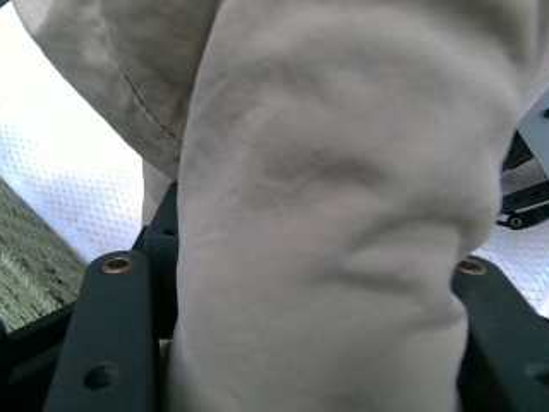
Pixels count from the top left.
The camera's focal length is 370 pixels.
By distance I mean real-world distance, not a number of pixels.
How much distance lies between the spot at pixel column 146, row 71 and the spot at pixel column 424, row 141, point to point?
0.056 m.
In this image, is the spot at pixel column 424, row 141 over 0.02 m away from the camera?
Yes.
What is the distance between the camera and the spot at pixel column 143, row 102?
0.082 m.
